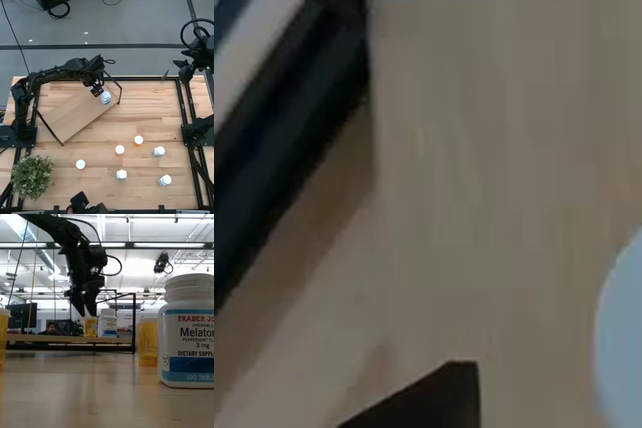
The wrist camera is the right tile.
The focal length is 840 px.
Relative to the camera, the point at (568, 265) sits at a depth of 178 millimetres.
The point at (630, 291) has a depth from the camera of 110 millimetres.
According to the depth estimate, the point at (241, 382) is 248 millimetres from the camera.
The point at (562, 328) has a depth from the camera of 178 millimetres.
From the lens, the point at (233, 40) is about 243 millimetres away.
